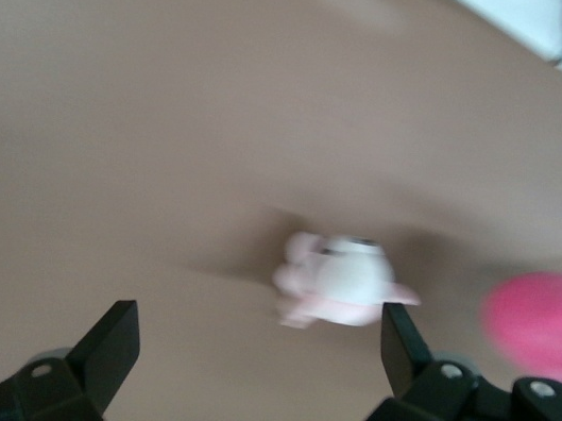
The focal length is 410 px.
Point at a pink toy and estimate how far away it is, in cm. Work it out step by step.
Pixel: (336, 280)
Edge pixels: (344, 237), (348, 324)
Span in pixels = √((348 − 344)² + (324 − 237)²) = 87 px
Real span ≈ 10.8 cm
Distance = focal length × real span / span in pixels = 410 × 10.8 / 87 = 50.9 cm
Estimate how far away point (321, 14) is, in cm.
58.6
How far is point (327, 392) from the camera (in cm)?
69.7
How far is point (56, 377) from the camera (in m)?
0.103
